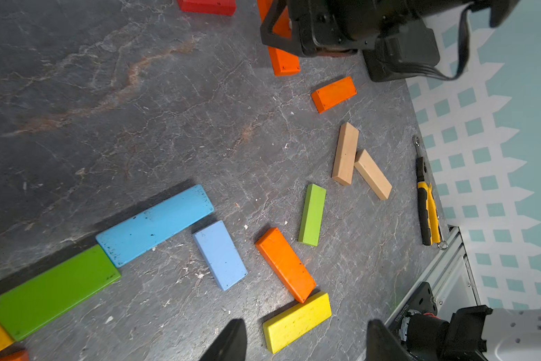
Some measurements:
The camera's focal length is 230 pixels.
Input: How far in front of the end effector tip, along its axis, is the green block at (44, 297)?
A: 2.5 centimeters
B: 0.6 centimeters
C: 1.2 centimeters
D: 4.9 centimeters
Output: D
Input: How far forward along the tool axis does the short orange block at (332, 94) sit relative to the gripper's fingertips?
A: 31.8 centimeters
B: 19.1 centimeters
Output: A
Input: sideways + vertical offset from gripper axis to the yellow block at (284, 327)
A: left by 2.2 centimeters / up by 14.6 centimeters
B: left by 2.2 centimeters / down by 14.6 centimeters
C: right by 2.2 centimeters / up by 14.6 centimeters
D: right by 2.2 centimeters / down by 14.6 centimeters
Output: B
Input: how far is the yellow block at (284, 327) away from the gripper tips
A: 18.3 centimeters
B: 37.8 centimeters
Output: A
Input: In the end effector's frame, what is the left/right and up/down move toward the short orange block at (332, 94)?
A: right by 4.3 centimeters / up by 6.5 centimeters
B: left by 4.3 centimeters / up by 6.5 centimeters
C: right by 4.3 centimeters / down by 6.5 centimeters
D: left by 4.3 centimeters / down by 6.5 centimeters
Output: A
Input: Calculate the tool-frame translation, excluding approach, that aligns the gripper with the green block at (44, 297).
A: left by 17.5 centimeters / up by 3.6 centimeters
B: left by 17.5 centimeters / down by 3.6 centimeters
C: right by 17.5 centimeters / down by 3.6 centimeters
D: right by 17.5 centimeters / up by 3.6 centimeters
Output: B
